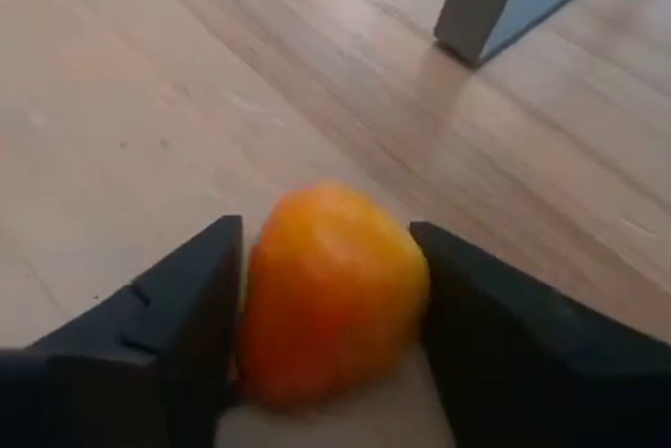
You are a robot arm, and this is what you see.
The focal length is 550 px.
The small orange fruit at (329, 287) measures 1.2 inches across.
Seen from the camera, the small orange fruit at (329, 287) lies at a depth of 3.3 inches.
